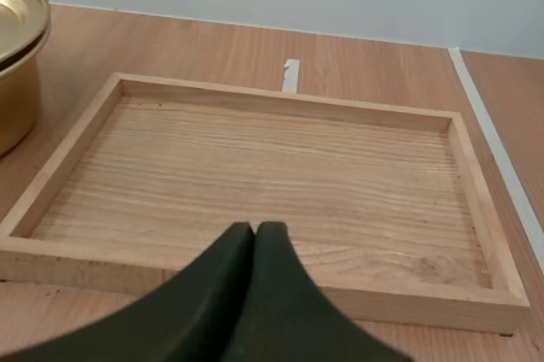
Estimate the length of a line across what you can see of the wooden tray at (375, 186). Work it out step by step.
Actual size ≈ 25.9 cm
Edges: (39, 173), (499, 226)
Apparent size = √((499 − 39)² + (226 − 173)²) = 463 px
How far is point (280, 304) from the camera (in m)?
0.073
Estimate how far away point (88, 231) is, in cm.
25.0
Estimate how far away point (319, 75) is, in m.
0.420
